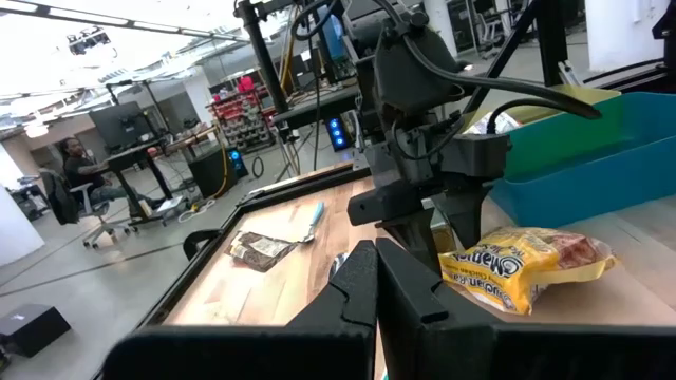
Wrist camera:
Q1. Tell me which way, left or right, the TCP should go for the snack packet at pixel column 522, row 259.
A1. right

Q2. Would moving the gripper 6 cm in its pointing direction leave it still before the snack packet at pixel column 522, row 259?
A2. Yes

